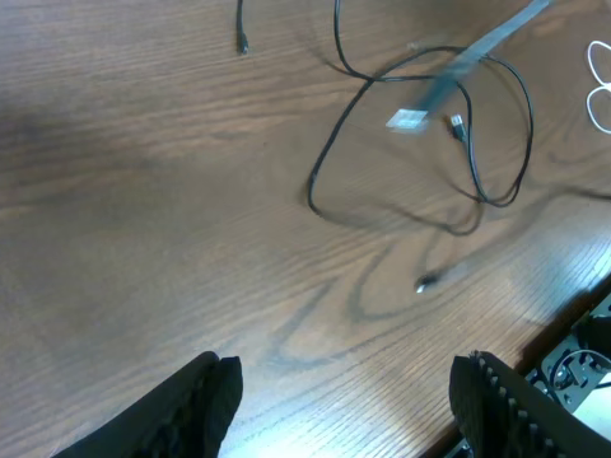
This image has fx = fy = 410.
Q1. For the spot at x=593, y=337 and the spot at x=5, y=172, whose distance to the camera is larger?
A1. spot at x=593, y=337

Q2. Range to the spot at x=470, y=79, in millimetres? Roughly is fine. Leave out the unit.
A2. 585

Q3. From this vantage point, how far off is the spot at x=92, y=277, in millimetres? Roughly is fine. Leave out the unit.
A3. 375

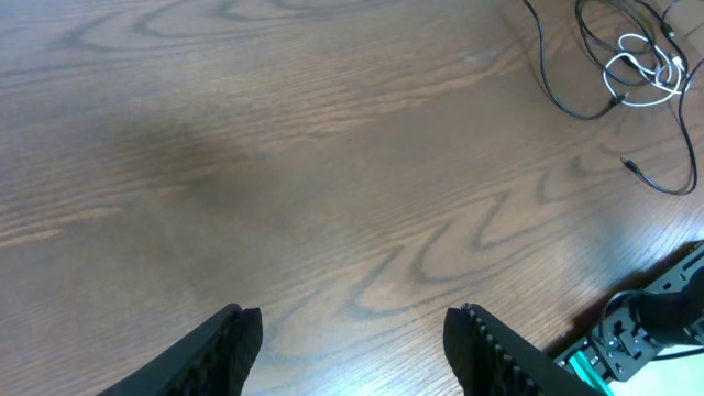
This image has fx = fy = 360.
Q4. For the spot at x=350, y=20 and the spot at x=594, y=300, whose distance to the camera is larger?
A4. spot at x=350, y=20

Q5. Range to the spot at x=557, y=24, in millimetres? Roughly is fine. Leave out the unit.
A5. 684

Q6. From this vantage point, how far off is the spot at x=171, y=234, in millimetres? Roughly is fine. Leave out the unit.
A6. 414

